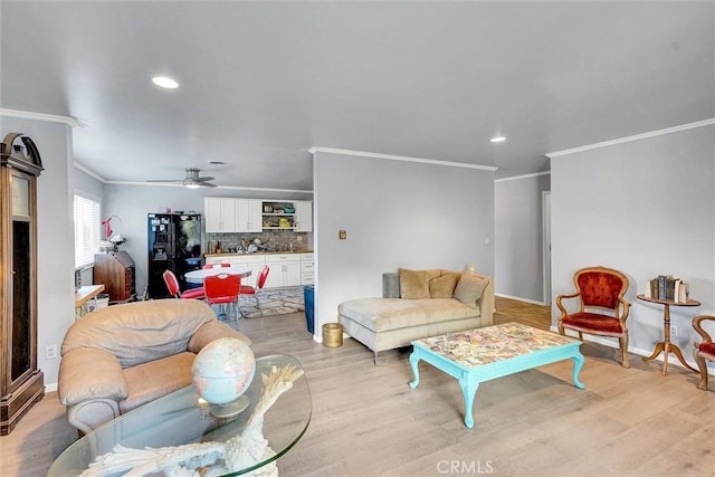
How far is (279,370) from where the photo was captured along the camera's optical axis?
2207 millimetres

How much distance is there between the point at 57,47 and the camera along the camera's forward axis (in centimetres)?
184

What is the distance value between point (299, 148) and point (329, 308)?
2057 mm

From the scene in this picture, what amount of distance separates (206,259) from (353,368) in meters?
5.03

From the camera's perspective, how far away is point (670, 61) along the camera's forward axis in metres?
2.06

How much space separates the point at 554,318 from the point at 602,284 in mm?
899

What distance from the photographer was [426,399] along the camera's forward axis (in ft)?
9.02

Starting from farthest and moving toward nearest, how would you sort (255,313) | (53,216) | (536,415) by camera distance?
(255,313) > (53,216) > (536,415)

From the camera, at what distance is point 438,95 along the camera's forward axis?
2.55 meters

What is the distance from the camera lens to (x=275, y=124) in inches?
127

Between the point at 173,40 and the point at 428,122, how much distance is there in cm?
218

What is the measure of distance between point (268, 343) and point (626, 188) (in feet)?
15.0

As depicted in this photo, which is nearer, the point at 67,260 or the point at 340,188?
the point at 67,260

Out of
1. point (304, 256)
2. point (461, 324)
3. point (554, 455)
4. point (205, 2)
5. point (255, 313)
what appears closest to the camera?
point (205, 2)

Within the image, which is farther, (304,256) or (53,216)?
(304,256)

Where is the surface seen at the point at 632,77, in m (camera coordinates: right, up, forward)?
(1.89, 1.10, 2.27)

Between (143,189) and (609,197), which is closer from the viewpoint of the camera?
(609,197)

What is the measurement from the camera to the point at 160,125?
3.23m

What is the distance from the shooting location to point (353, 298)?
4316 millimetres

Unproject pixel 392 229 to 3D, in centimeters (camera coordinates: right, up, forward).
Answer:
(49, 13, 463)

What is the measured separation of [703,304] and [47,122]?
20.8 ft

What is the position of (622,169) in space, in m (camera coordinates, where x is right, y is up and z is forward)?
(3.04, 0.79, 3.79)

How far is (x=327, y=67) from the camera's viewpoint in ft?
6.89
